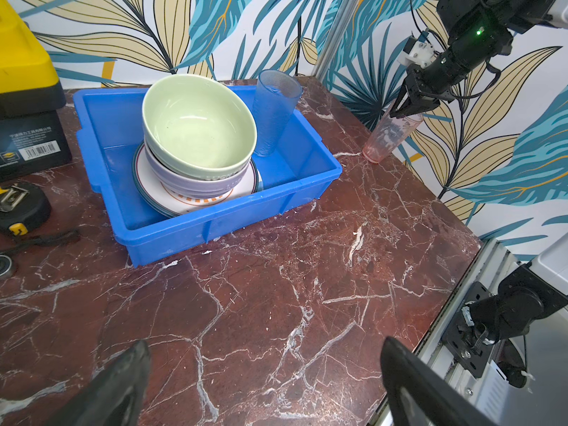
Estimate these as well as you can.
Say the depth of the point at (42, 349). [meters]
0.235 m.
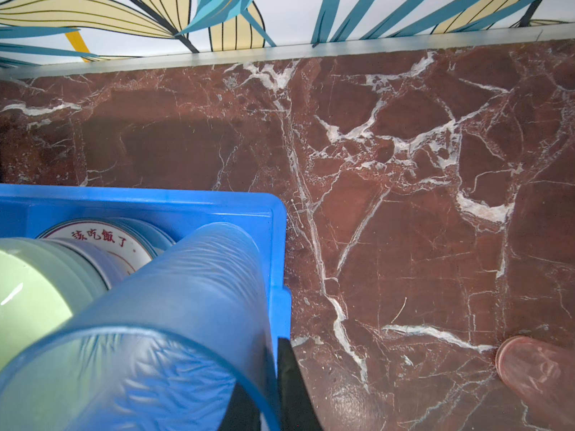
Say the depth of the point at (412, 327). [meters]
0.310 m.
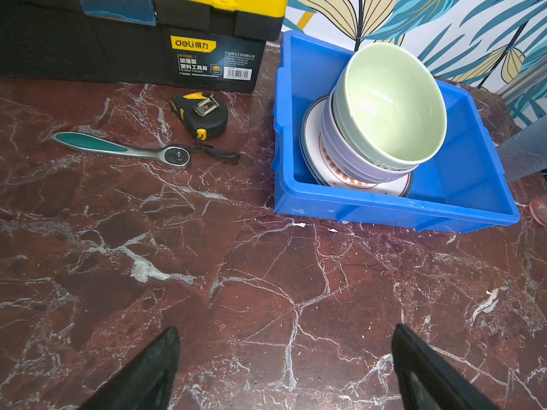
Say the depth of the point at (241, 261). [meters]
0.295 m.
